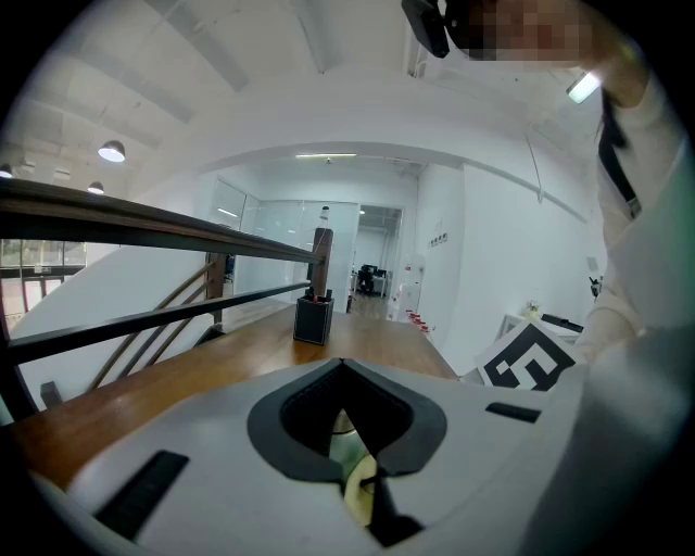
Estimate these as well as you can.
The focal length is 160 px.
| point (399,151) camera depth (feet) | 4.5 |
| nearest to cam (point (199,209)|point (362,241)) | point (199,209) |
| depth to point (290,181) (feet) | 11.5 |
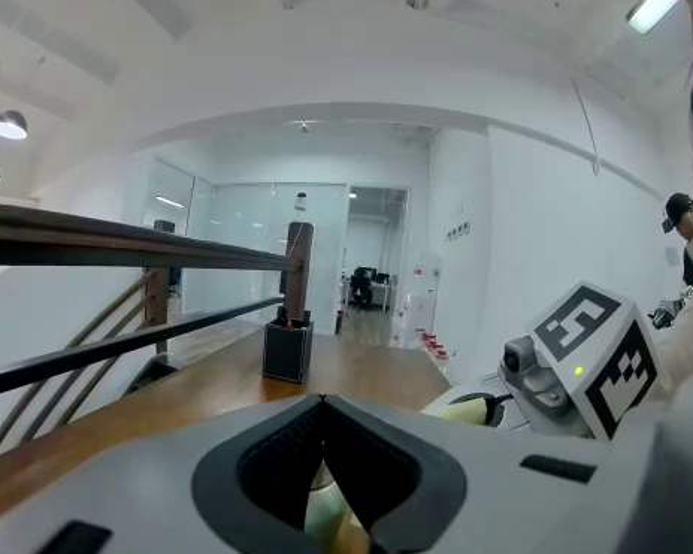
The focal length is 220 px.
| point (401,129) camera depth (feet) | 10.2 |
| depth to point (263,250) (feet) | 12.0 |
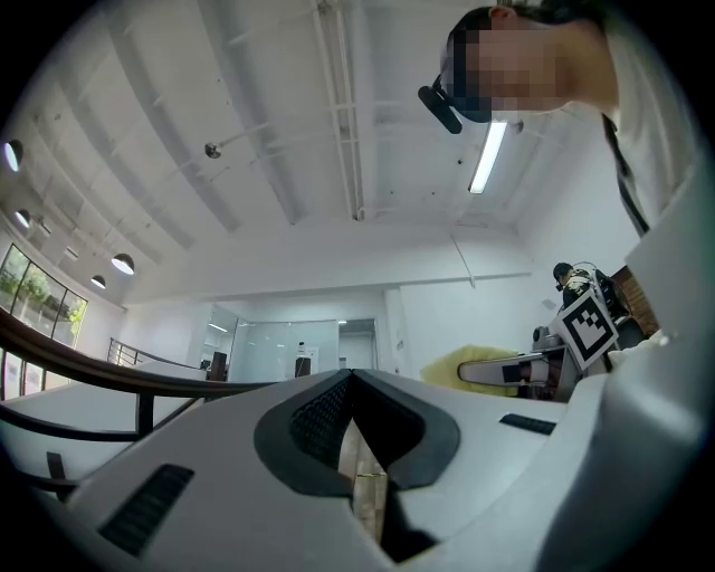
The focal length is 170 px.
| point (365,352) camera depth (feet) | 17.4 |
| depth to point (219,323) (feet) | 10.9 |
